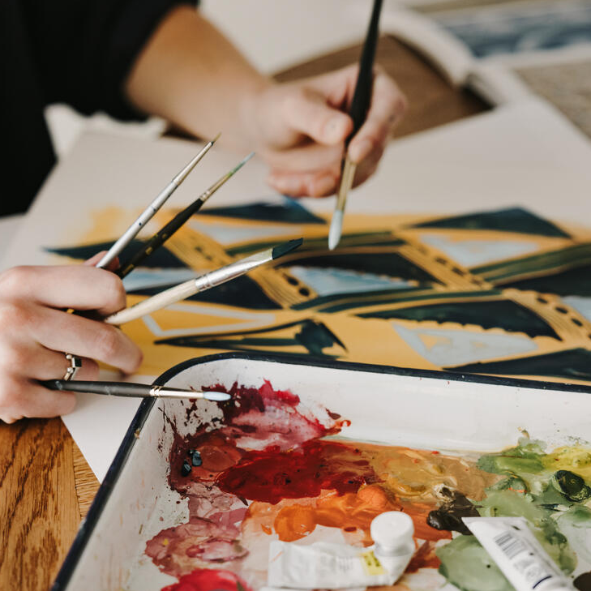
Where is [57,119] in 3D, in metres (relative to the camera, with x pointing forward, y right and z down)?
(2.36, -0.81, -0.60)

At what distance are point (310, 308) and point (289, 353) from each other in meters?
0.08

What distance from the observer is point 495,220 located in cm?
76

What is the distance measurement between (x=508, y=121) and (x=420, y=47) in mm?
285

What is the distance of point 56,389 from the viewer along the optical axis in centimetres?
48

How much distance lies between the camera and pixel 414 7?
4.14ft

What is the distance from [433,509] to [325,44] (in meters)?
2.31

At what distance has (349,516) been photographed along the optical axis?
0.42 meters

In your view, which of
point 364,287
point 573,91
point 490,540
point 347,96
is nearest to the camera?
point 490,540

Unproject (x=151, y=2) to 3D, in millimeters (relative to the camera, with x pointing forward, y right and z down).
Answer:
(994, -208, -423)

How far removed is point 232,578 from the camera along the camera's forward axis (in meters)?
0.39

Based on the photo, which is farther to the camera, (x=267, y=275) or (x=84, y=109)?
(x=84, y=109)

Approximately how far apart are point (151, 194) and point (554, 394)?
510 millimetres

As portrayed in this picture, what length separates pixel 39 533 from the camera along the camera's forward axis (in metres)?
0.41

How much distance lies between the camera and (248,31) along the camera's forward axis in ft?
8.37

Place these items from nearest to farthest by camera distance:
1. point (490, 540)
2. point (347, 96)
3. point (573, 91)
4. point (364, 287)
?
point (490, 540) < point (364, 287) < point (347, 96) < point (573, 91)

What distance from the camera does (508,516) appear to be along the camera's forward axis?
0.42 m

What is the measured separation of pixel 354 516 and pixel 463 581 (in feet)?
0.24

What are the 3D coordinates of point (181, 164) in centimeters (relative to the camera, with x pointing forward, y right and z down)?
(84, -14, -16)

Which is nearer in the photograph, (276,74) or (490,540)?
(490,540)

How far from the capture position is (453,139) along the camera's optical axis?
0.91 metres

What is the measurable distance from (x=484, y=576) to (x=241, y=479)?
0.16m

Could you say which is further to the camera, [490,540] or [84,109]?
[84,109]
